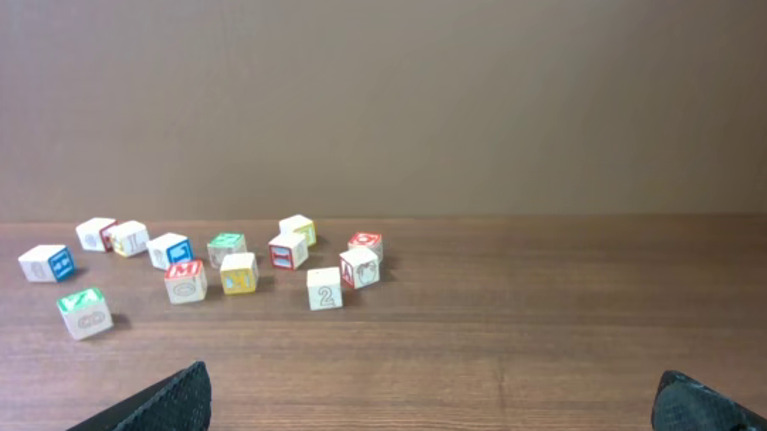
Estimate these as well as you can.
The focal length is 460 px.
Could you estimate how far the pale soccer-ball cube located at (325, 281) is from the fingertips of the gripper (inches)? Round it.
Roughly 14 inches.
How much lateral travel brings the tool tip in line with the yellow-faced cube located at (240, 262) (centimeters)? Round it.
20 centimeters to the left.
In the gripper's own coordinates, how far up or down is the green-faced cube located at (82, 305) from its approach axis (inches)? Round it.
6 inches down.
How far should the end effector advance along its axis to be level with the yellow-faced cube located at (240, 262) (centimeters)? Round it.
Roughly 33 centimeters.
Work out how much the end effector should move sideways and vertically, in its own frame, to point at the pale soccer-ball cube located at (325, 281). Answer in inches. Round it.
4 inches to the left / 6 inches down.
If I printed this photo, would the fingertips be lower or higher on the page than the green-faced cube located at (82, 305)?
Lower.
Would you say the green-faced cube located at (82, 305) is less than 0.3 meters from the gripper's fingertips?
No.
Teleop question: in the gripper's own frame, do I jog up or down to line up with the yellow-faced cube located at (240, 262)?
Down.
